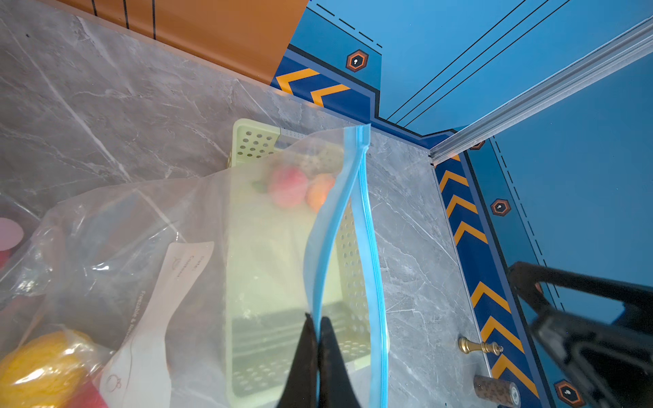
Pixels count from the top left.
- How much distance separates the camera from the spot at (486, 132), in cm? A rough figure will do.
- around 66 centimeters
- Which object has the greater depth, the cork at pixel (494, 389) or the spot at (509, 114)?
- the spot at (509, 114)
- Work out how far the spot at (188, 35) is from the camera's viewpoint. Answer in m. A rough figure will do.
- around 0.39 meters
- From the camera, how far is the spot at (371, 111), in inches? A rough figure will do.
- around 24 inches
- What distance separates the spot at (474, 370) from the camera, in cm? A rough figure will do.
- around 51 centimeters
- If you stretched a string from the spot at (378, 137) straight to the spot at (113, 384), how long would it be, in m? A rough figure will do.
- around 0.61 meters
